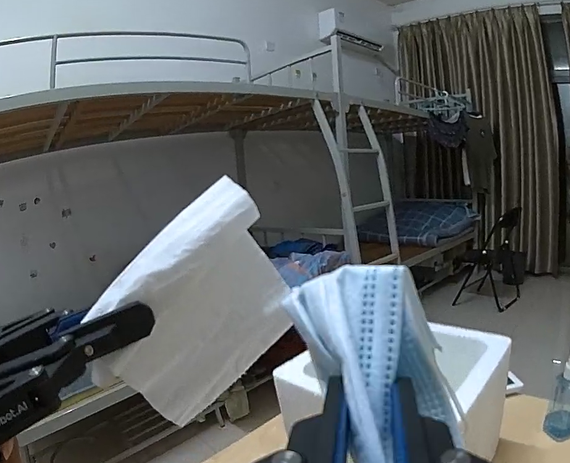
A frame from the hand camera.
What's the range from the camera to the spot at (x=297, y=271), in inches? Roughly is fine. From the lens, the spot at (x=297, y=271) is about 64 in away.
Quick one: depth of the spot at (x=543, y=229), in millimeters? Seen from the camera, the spot at (x=543, y=229) lies at a depth of 2934 mm.
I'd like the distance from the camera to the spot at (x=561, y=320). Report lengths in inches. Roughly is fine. The spot at (x=561, y=320) sits 81 in from the camera.
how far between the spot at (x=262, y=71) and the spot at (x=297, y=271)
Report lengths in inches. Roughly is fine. Straight-line distance, the spot at (x=262, y=71) to the spot at (x=297, y=271): 74 in.
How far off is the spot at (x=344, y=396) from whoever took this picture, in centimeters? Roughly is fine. The camera is separated from the spot at (x=344, y=396) by 10 cm.
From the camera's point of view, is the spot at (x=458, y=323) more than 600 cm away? No.
